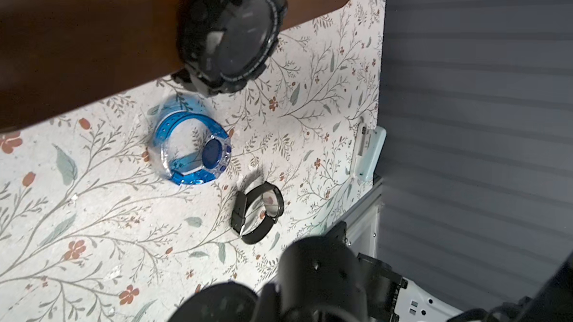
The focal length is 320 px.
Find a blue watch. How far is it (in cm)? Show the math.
Pixel: (215, 152)
Edges: (153, 135), (228, 163)
Size in pixels = √((228 − 153)² + (163 − 135)²) = 80 px
Real size ≈ 7.6 cm
Distance from the camera = focal length × real size ÷ size in pixels = 320 × 7.6 ÷ 80 = 30.4 cm
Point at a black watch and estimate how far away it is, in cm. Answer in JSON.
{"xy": [232, 20], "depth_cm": 12.1}
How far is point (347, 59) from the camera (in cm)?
57.5
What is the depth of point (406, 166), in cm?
76.1
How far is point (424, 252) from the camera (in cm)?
76.5
